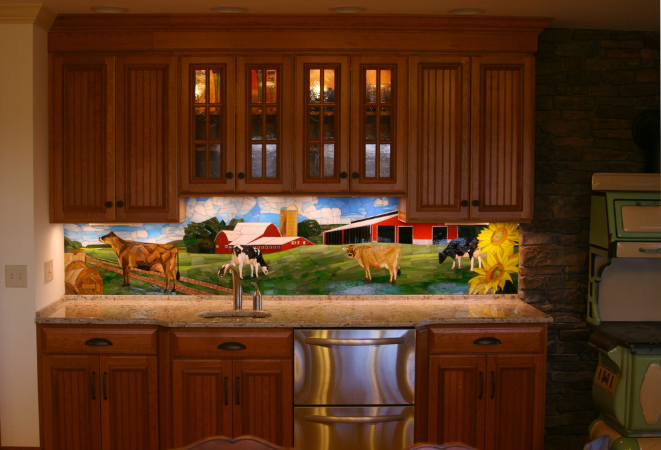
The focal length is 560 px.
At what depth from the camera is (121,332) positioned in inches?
118

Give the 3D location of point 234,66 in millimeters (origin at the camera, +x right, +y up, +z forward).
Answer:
(-556, 920, 3236)

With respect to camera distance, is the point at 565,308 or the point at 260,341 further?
the point at 565,308

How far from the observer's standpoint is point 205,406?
298 cm

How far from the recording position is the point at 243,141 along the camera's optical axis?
3248 mm

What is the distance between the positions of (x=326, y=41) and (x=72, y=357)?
2.26 metres

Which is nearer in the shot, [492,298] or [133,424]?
[133,424]

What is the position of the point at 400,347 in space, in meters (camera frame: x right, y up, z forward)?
(0.38, -0.66, 3.00)

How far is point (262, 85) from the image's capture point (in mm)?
3260

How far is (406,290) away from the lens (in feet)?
11.9

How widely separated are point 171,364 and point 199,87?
62.2 inches

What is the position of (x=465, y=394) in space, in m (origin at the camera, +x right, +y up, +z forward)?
(0.74, -0.93, 3.05)

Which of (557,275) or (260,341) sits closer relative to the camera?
(260,341)

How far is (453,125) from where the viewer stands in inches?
129

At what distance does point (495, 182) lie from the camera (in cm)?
330

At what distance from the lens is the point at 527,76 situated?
3.26 meters

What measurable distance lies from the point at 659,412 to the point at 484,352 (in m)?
0.93

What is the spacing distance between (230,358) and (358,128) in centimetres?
148

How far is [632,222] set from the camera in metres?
3.10

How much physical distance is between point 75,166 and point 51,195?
0.22 m

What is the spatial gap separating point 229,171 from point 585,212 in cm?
221
